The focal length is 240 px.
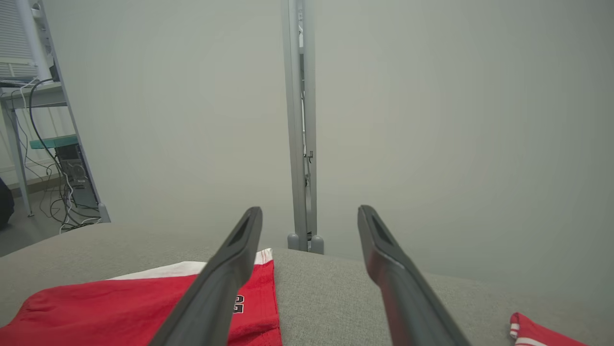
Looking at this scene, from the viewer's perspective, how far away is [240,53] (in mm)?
631

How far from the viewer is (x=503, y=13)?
42.5cm

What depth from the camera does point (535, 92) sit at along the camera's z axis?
44.4cm

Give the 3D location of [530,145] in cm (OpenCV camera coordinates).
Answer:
(46.4, -9.6, 47.2)

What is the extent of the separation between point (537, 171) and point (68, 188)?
209.2cm

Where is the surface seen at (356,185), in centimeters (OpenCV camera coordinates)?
(13.4, -1.8, 63.9)

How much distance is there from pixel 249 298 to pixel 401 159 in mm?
462

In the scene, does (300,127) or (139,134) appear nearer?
(300,127)

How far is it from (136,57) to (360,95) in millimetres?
745

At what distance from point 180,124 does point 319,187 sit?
0.510 meters

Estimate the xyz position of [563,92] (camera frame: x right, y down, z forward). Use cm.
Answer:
(49.4, -19.0, 42.6)

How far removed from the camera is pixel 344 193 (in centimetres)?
66.0

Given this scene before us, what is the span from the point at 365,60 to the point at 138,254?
62.6cm

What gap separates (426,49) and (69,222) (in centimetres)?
199.9

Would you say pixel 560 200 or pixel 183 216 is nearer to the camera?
pixel 560 200

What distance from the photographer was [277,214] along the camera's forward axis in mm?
750

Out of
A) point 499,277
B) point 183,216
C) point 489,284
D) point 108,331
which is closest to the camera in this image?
point 108,331

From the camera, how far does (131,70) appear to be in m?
0.780

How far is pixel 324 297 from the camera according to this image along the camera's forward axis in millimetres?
319

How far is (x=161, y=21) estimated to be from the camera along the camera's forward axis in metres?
0.684

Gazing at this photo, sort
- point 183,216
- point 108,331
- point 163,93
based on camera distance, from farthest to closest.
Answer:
point 183,216 → point 163,93 → point 108,331

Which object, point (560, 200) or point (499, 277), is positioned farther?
point (499, 277)

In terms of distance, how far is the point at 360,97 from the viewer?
56.8 centimetres
